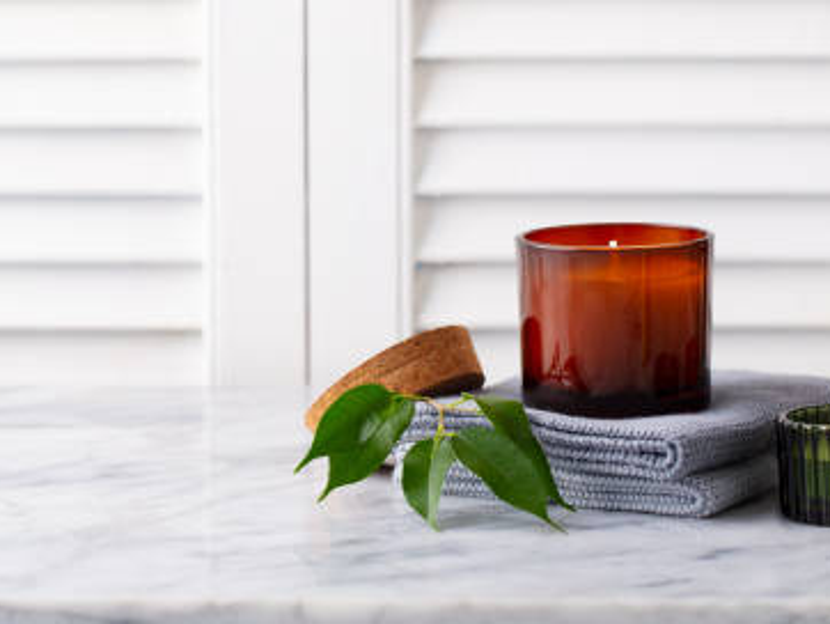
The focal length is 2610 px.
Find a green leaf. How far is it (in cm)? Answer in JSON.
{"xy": [521, 439], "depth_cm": 114.8}
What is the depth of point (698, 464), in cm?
115.5
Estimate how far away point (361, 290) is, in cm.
149.9
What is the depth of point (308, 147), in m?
1.490
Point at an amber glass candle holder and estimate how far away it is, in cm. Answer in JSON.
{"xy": [615, 320], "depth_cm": 119.3}
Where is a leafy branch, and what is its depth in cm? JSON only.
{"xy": [439, 453], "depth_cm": 114.6}
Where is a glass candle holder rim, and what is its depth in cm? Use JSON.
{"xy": [617, 248], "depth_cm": 118.5}
